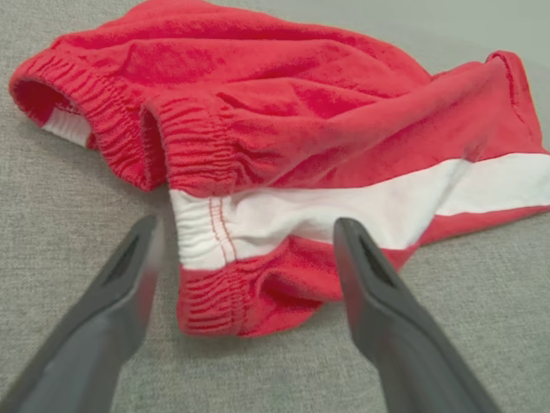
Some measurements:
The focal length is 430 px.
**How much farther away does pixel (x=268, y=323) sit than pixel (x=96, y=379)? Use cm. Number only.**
7.2

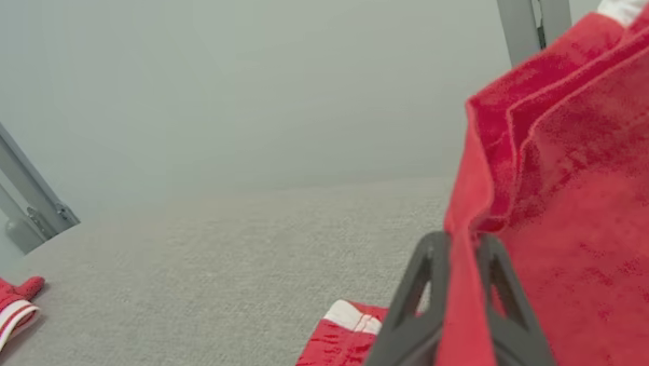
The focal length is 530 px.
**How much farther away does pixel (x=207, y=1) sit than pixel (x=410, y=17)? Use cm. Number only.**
12.7

